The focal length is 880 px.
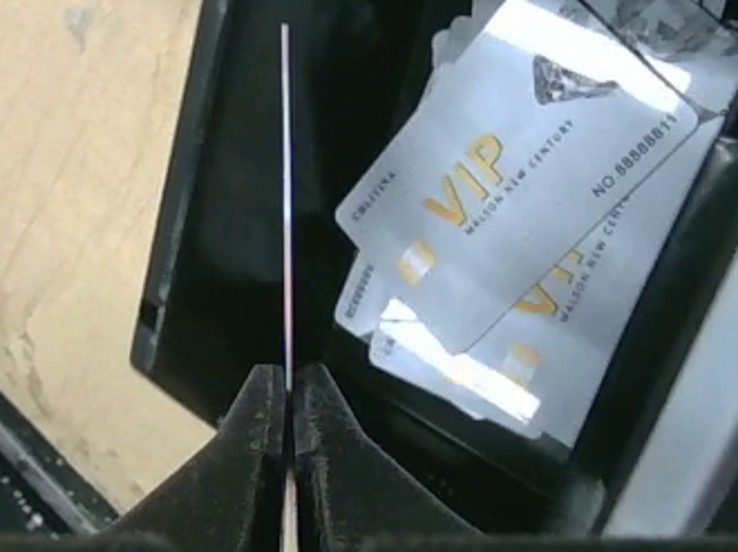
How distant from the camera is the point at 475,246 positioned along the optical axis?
8.98 inches

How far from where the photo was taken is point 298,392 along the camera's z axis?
12.9cm

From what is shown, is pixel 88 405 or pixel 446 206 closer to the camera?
pixel 446 206

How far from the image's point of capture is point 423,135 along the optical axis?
23.2 cm

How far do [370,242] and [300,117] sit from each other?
44mm

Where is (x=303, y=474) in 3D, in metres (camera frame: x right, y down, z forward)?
(-0.007, 0.022, 0.097)

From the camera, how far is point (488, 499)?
236 millimetres

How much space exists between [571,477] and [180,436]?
208 mm

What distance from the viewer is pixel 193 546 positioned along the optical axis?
2.94 inches

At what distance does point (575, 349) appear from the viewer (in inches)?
8.57

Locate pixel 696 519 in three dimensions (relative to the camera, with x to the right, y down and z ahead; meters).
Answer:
(0.055, 0.041, 0.152)

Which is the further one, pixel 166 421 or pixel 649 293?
pixel 166 421

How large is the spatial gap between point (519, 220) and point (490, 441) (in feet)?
0.201

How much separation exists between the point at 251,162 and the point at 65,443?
22.2cm

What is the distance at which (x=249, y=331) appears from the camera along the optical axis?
9.53 inches

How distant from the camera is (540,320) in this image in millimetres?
221

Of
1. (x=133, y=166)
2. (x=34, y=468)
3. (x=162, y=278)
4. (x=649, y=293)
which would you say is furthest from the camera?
(x=34, y=468)

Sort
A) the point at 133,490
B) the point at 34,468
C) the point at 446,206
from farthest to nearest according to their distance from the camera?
the point at 34,468 > the point at 133,490 > the point at 446,206

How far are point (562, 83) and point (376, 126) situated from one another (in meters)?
0.055

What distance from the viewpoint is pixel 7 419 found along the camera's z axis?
0.407m

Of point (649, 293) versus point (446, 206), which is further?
point (446, 206)

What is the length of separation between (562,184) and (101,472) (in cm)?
24.6

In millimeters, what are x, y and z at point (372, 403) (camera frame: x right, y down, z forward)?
(1, 37, 256)
